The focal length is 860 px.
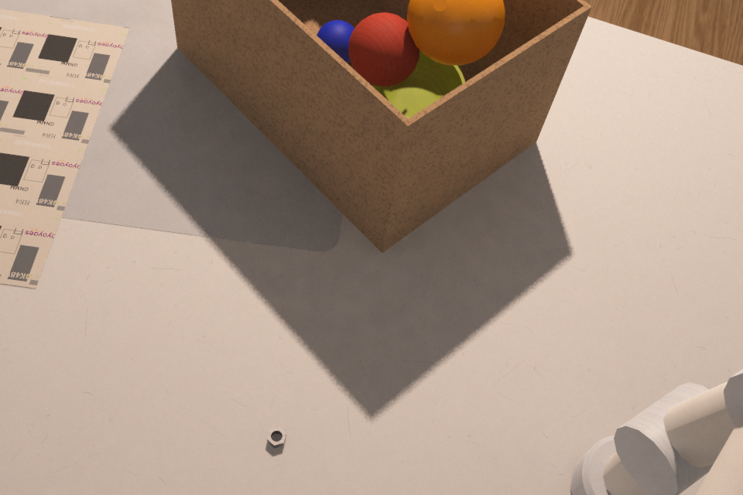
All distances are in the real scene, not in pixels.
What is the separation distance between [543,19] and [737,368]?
33.2 centimetres

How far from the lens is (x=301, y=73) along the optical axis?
67.2 centimetres

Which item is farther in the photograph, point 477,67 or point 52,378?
point 477,67

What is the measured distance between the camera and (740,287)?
0.756 metres

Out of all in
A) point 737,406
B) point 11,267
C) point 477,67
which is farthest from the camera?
point 477,67

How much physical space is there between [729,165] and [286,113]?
0.430m

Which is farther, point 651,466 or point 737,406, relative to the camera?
point 651,466

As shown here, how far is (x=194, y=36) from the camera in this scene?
2.603 feet

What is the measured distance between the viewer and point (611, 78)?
2.873 ft

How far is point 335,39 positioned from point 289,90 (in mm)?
130

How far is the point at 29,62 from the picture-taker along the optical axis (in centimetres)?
81.3

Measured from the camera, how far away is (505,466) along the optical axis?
25.60 inches

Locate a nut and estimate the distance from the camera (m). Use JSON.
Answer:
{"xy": [276, 431], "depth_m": 0.643}

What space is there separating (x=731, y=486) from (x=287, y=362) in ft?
1.178

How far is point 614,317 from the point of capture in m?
0.728

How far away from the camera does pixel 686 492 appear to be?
2.143ft

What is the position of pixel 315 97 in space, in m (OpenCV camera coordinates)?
(-0.044, -0.118, 0.677)

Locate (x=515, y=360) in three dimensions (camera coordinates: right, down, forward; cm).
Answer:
(11.7, 9.1, 69.8)
